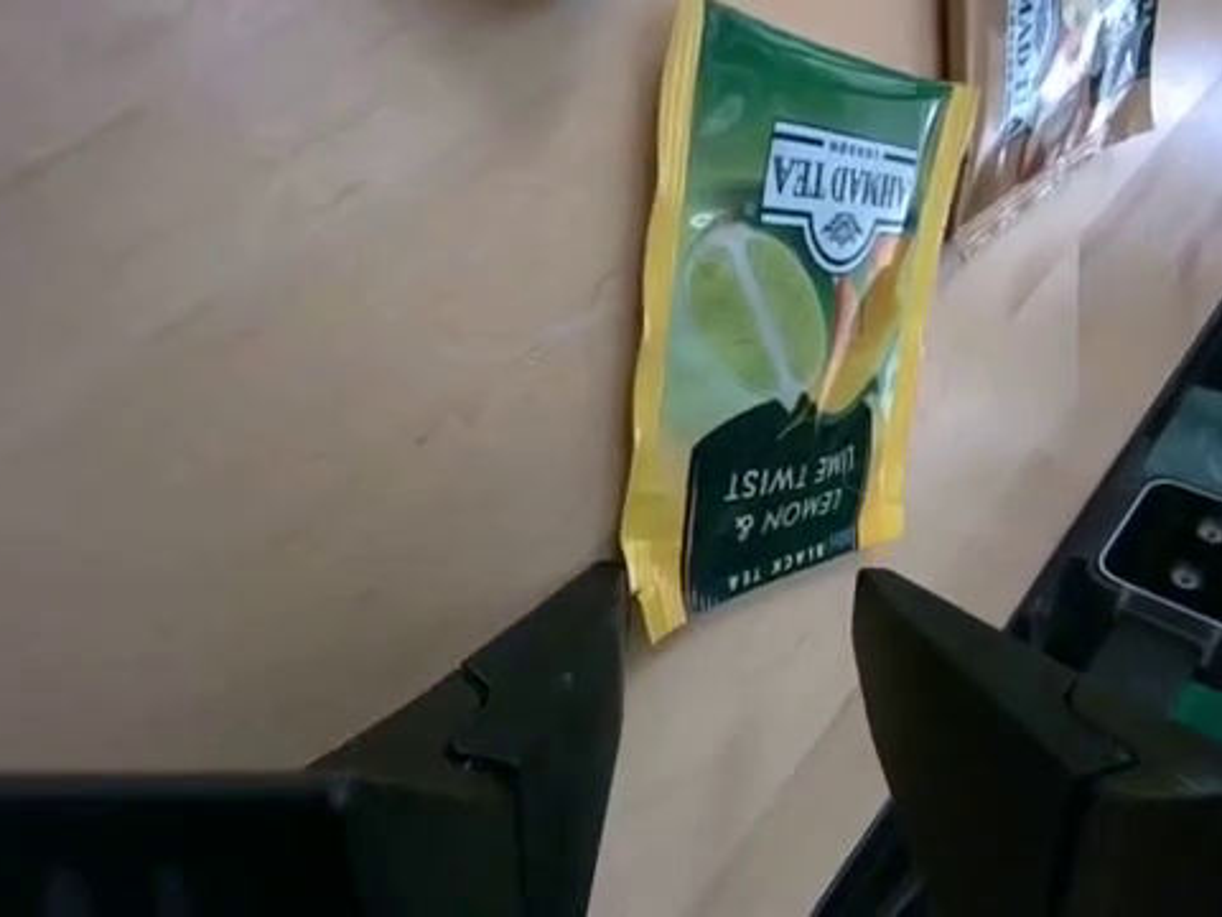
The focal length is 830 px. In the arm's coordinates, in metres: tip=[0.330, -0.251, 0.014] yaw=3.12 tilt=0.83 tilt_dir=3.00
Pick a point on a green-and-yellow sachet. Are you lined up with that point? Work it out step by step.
Green-and-yellow sachet: at (798, 383)
Spot straight below the gripper: (712, 588)
Error right in the image ~ 0.016 m
Error up in the image ~ 0.025 m
Image right, in the arm's axes = (cos(yaw), sin(yaw)) = (cos(3.12), sin(3.12)) = (-1.000, 0.022)
Image up, in the arm's axes = (-sin(yaw), cos(yaw)) = (-0.022, -1.000)
Move = error right * image right + error up * image up = 0.016 * (-1.000, 0.022) + 0.025 * (-0.022, -1.000) = (-0.017, -0.025) m
New position = tip + move = (0.330, -0.251) + (-0.017, -0.025) = (0.313, -0.276) m
Length of the move = sqrt((-0.017)**2 + (-0.025)**2) = 0.030 m
Lined up (within 0.02 m)? 0.030 >= 0.02, so no
